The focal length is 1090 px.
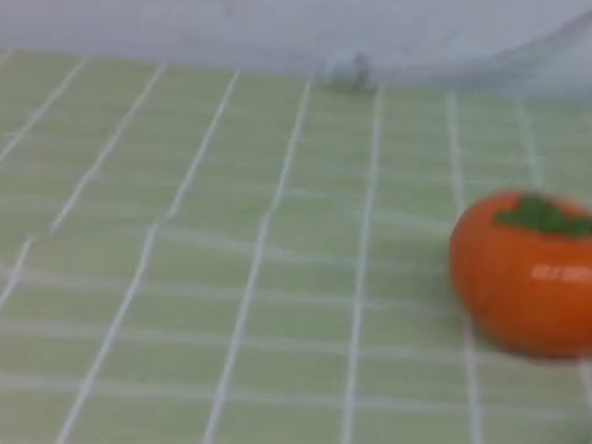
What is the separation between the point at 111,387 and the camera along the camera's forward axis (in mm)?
409

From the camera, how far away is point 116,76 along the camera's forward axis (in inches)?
28.21

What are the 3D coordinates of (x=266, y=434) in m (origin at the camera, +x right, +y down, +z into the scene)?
(-0.010, 0.075, 0.387)

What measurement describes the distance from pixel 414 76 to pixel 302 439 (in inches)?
16.84

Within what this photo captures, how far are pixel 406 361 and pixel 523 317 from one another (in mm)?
51

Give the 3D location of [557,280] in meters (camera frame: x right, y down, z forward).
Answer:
(0.100, 0.022, 0.413)

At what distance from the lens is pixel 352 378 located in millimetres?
423

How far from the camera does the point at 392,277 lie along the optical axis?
0.497m

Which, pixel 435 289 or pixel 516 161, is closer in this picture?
pixel 435 289

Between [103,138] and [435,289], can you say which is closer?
[435,289]

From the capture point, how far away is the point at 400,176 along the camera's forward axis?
23.81 inches

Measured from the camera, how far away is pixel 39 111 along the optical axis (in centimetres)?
65.5

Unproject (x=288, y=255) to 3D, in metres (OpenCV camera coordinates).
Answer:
(-0.003, 0.016, 0.511)

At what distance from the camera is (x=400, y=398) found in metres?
0.410

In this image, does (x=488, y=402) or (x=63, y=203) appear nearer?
(x=488, y=402)

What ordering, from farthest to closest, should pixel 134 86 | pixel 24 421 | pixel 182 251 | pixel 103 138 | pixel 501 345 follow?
1. pixel 134 86
2. pixel 103 138
3. pixel 182 251
4. pixel 501 345
5. pixel 24 421

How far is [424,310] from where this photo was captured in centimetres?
47.1

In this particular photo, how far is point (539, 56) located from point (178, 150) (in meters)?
0.304

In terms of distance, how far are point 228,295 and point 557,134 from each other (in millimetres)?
296

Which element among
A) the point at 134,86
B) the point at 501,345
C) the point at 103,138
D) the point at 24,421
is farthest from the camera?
the point at 134,86

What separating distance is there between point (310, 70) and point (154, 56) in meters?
0.111

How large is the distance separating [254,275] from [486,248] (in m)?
0.117

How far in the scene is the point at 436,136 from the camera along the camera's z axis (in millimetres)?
663
